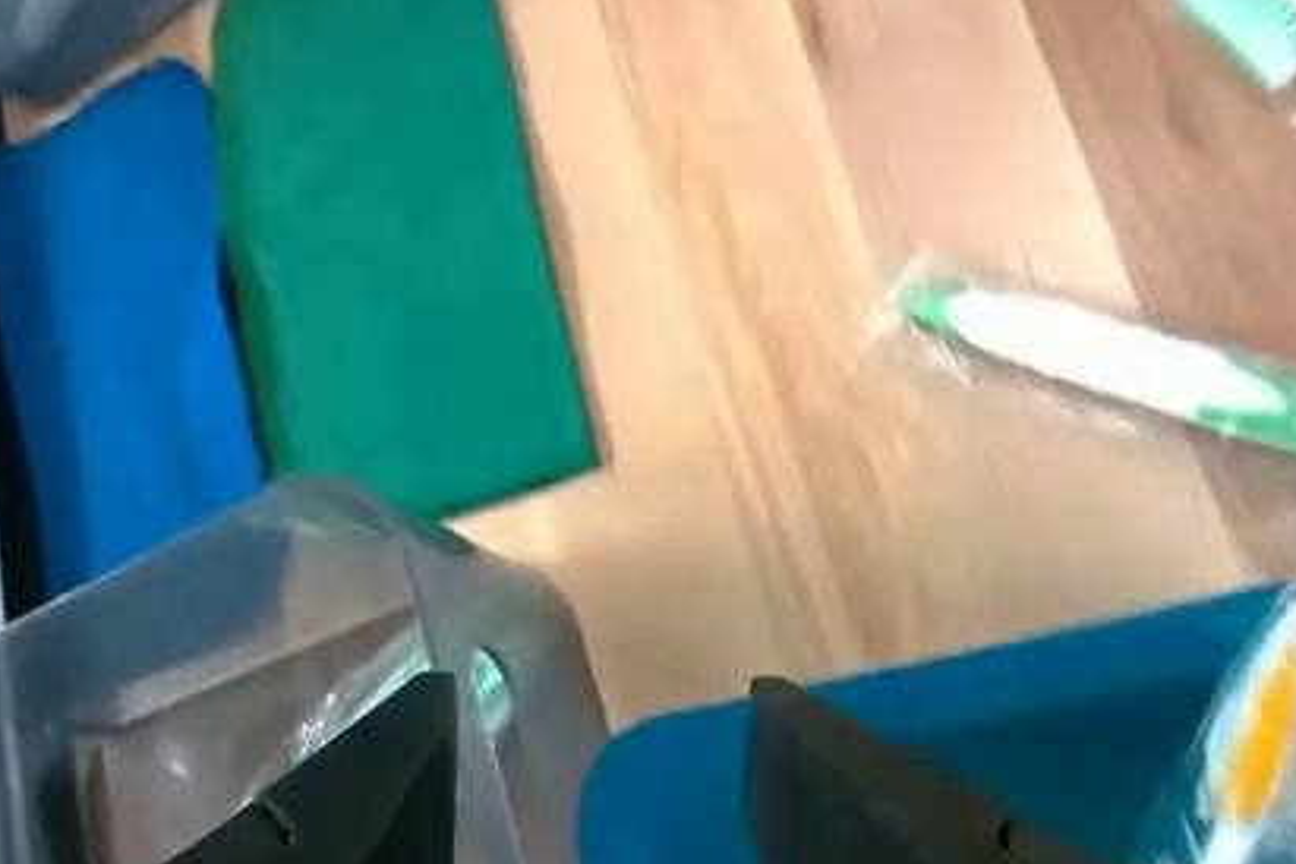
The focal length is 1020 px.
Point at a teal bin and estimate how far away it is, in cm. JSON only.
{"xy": [1054, 717], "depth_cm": 15.4}
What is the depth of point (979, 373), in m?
0.217
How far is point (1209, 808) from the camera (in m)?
0.133
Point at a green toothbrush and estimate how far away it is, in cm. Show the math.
Position in the image: (1146, 367)
Opposite edges: (1201, 425), (1226, 350)
Apparent span = sqrt((1226 - 1201)^2 + (425 - 350)^2) = 79 px
True span ≈ 1.5 cm
Distance = focal length * true span / apparent span = 1020 * 1.5 / 79 = 19.4 cm
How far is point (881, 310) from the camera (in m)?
0.228
